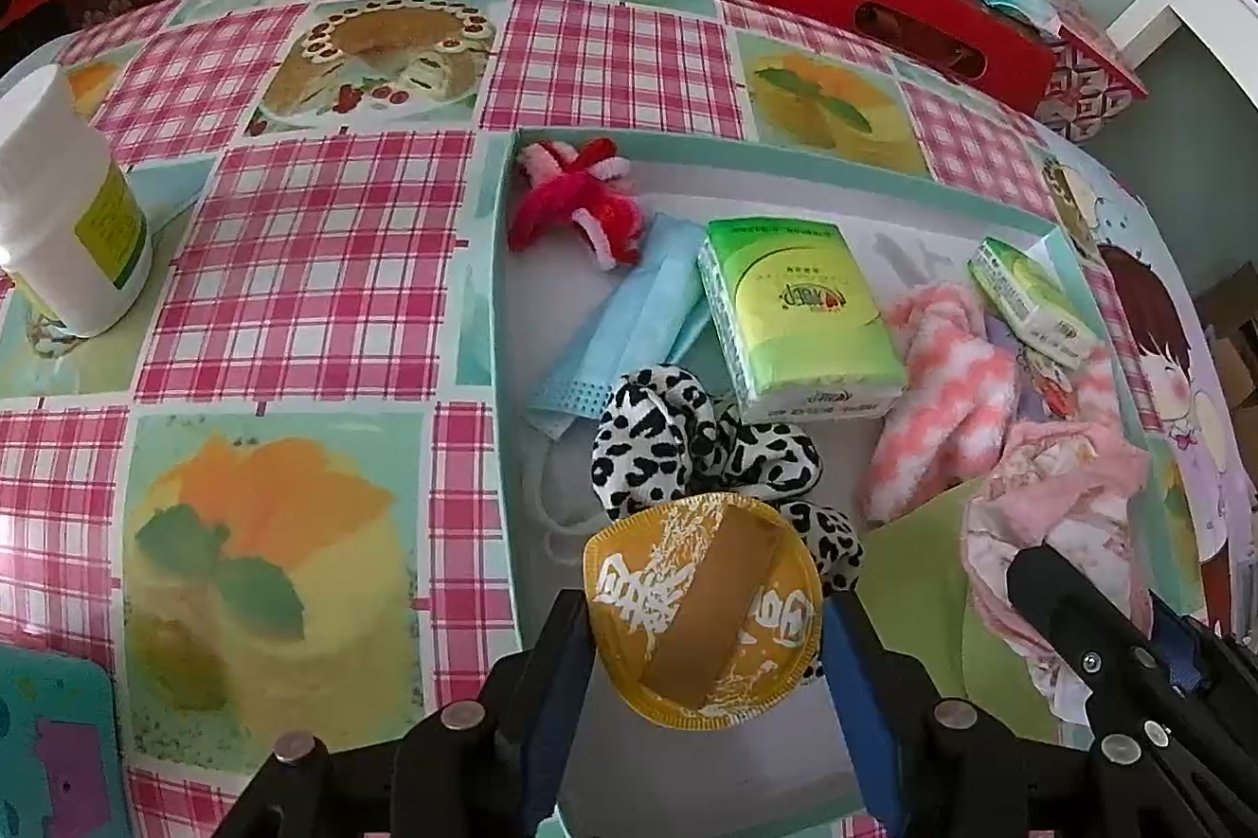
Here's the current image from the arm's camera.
If the items were listed from top to bottom as they appear in the image, would the round gold packet located at (639, 564) come after the green tissue pack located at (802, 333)?
1: no
2: yes
Answer: 2
If a scanner read this picture from top to bottom, which of the round gold packet located at (639, 564) or the green tissue pack would get scanned last?
1: the green tissue pack
2: the round gold packet
Answer: 2
